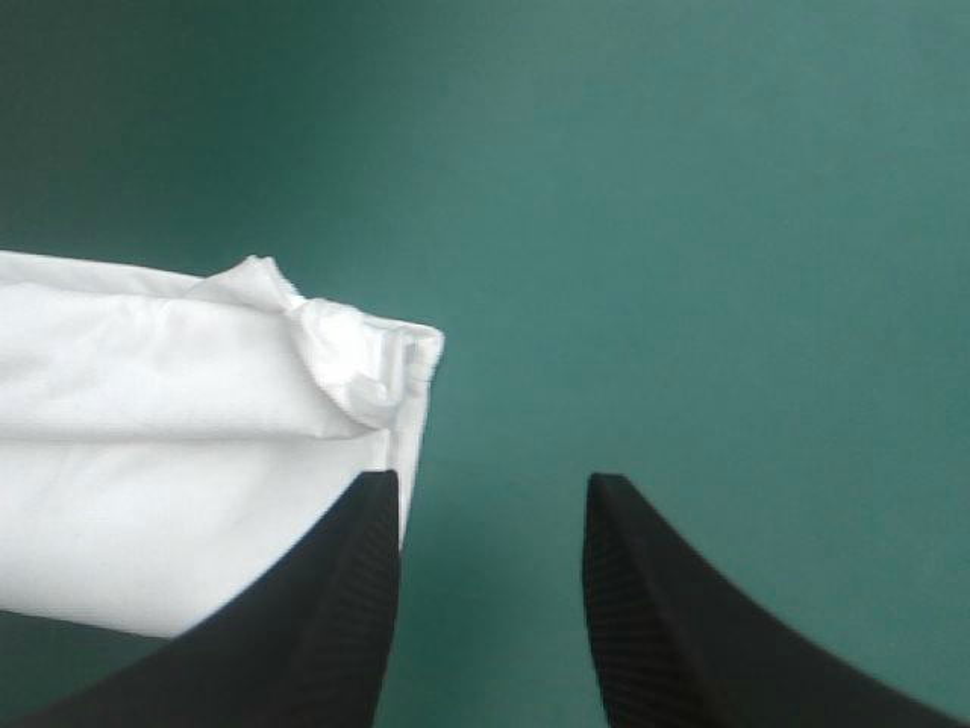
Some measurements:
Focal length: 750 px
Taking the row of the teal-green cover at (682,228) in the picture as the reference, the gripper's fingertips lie below it.
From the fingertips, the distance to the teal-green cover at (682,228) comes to 10.6 inches.
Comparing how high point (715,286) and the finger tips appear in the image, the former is higher.
